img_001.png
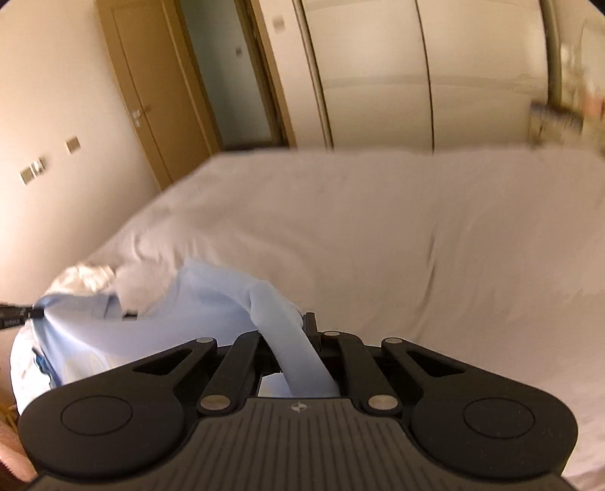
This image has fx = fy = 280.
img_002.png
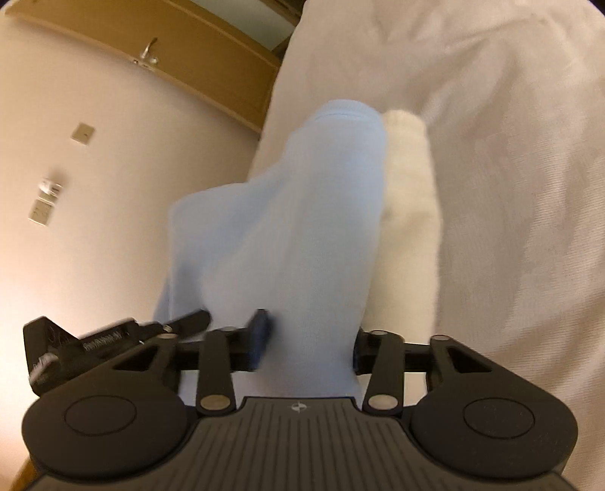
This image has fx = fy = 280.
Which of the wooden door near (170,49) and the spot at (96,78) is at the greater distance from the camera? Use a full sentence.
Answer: Between the wooden door near (170,49) and the spot at (96,78), the greater distance from the camera belongs to the wooden door near (170,49).
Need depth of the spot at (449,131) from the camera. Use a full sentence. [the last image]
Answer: The range from the camera to the spot at (449,131) is 0.21 m.
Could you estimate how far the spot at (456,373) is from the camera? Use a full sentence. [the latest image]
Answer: By my estimate, the spot at (456,373) is 0.06 m from the camera.
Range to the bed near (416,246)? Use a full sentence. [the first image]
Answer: The distance between the lens and the bed near (416,246) is 0.52 m.
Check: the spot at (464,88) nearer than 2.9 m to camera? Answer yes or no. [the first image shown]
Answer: yes
